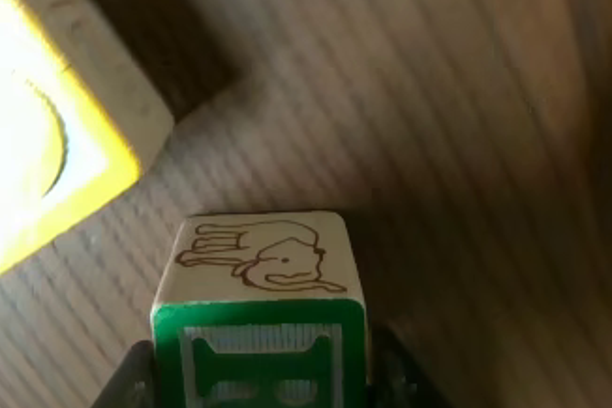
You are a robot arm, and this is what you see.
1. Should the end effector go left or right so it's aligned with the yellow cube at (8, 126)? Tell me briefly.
For alignment with the yellow cube at (8, 126), the direction of travel is left.
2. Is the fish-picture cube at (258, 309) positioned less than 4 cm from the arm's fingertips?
yes
